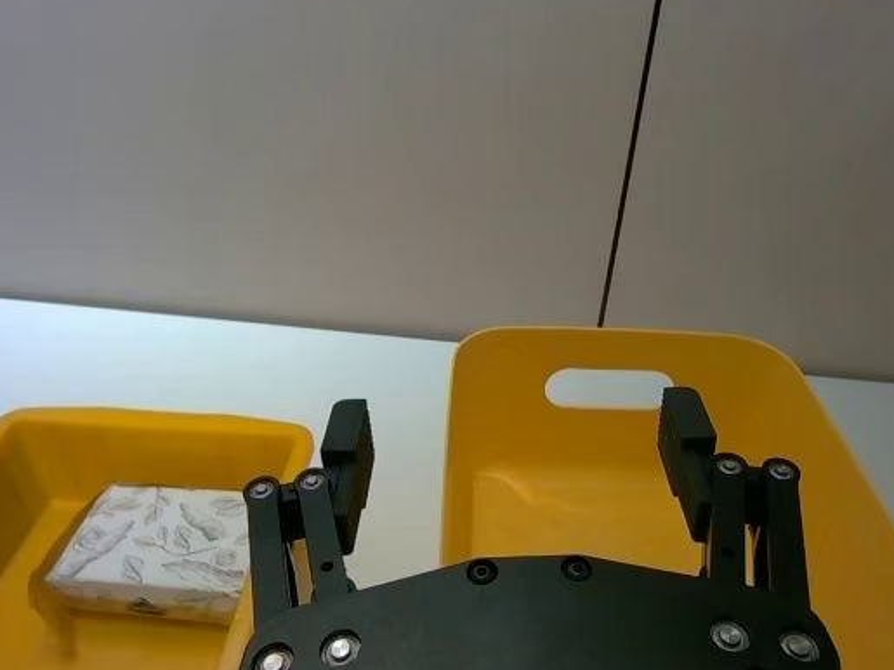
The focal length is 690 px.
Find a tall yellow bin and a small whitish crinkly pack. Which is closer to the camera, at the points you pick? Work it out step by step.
Tall yellow bin: pixel (545, 478), depth ≈ 45.8 cm
Small whitish crinkly pack: pixel (151, 549), depth ≈ 33.5 cm
Comparison: 33.5 < 45.8
Closer: small whitish crinkly pack
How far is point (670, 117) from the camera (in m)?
0.445
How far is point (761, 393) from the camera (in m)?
0.416
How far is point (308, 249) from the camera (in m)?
0.527
